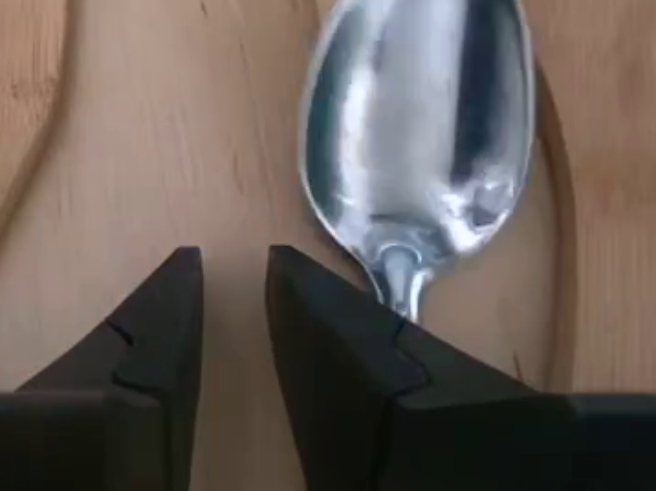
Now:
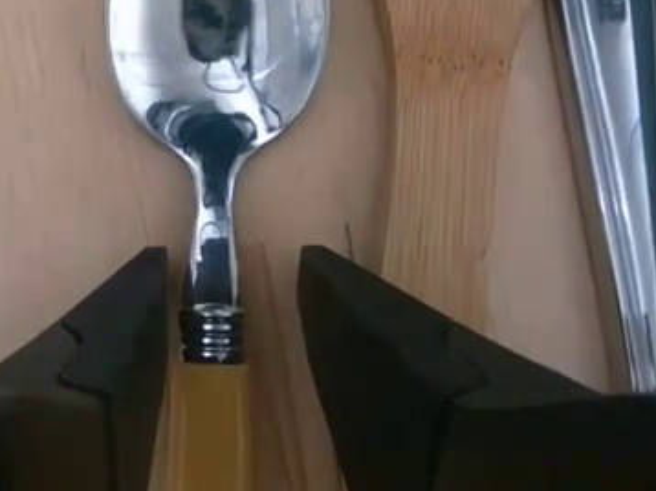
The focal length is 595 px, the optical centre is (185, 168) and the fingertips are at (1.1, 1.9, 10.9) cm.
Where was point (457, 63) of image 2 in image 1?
[642, 190]
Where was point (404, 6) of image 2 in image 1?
[580, 126]
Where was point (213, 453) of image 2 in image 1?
out of view
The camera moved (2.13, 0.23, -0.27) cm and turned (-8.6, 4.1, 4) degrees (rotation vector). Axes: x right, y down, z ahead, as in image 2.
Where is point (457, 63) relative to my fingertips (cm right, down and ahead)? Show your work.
In image 1: (642, 190)
Lens distortion: small
Corrected for the turn = (642, 190) rotated by (8.6, -4.1, -4) degrees = (579, 72)
Parallax in x = 579 - 457 = 122 px
Pixels from centre = 579 - 185 = 394 px
Depth = (focal length * move right - pixels from centre * move ahead) / parallax = (595 * 2.13 - 394 * (-0.27)) / 122 = (1267.35 - (-106.38)) / 122 = 1373.73 / 122 = 11.3 cm
Right of the camera = (x - centre x) * depth / focal length = (457 - 185) * 11.3 / 595 = 5.2 cm
Down from the camera = (y - centre y) * depth / focal length = (63 - 168) * 11.3 / 595 = -2.0 cm
From the fingertips = (right, down, depth) - fingertips = (5.2, -2.0, 11.3) - (1.1, 1.9, 10.9) = (4.1, -3.9, 0.4) cm
Between the fingers? no
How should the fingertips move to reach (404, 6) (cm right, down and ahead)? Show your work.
In image 1: (580, 126)
Lens distortion: small
Corrected for the turn = (580, 126) rotated by (8.6, -4.1, -4) degrees = (523, 13)
Parallax in x = 523 - 404 = 119 px
Pixels from centre = 523 - 185 = 338 px
Depth = (focal length * move right - pixels from centre * move ahead) / parallax = (595 * 2.13 - 338 * (-0.27)) / 119 = (1267.35 - (-91.26)) / 119 = 1358.61 / 119 = 11.4 cm
Right of the camera = (x - centre x) * depth / focal length = (404 - 185) * 11.4 / 595 = 4.2 cm
Down from the camera = (y - centre y) * depth / focal length = (6 - 168) * 11.4 / 595 = -3.1 cm
From the fingertips = (right, down, depth) - fingertips = (4.2, -3.1, 11.4) - (1.1, 1.9, 10.9) = (3.1, -5.0, 0.5) cm
Between the fingers? no
